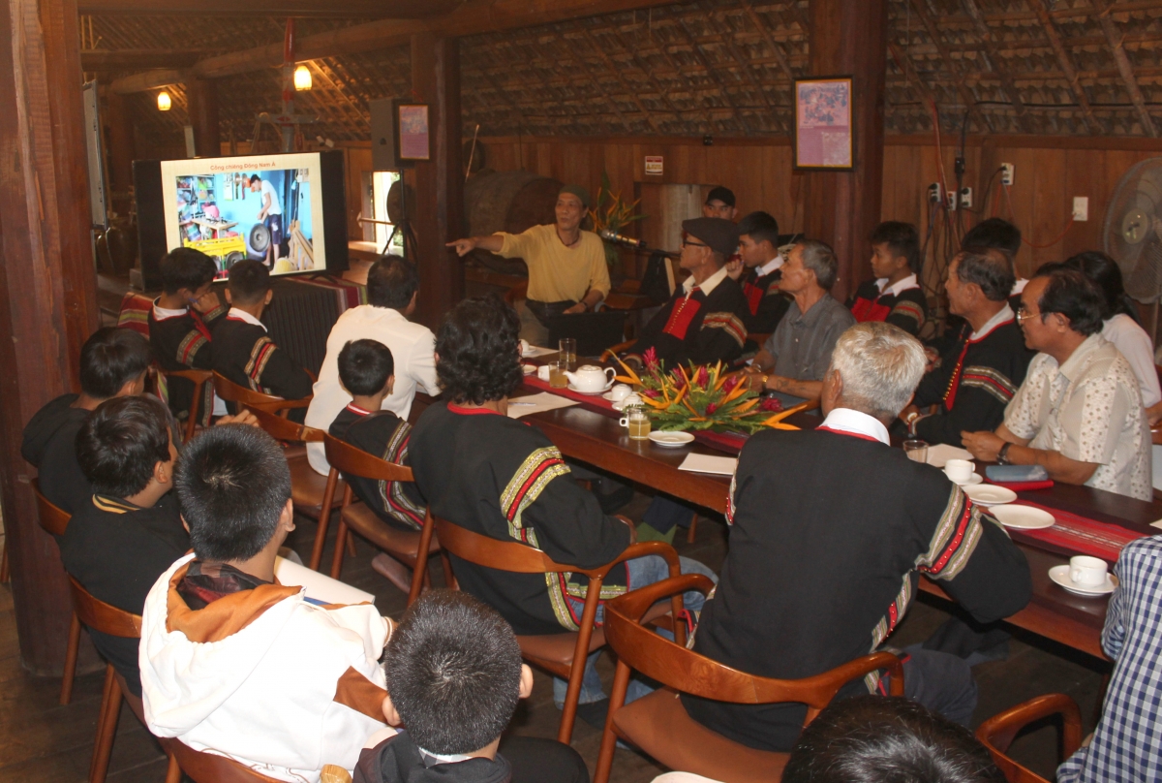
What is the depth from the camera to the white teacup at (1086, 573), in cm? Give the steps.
Edges: (1069, 572), (1107, 572)
Physical span across the view ≈ 8.3 cm
Span in the image = 1107 - 1069 = 38 px
Focal length ≈ 980 px
Depth = focal length · physical span / span in the image = 980 · 8.3 / 38 = 214.1 cm
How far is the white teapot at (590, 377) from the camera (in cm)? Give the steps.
Edges: (564, 374), (615, 374)
Physical span across the view ≈ 20.8 cm
Span in the image = 615 - 564 = 51 px
Depth = focal length · physical span / span in the image = 980 · 20.8 / 51 = 399.7 cm
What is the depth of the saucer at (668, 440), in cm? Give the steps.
Edges: (648, 437), (695, 439)
Physical span across the view ≈ 15.8 cm
Span in the image = √((695 - 648)² + (439 - 437)²) = 47 px
Depth = focal length · physical span / span in the image = 980 · 15.8 / 47 = 329.4 cm
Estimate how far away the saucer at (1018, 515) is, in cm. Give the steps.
Edges: (989, 511), (1055, 518)
Physical span across the view ≈ 17.0 cm
Span in the image = √((1055 - 989)² + (518 - 511)²) = 66 px
Depth = focal length · physical span / span in the image = 980 · 17.0 / 66 = 252.4 cm
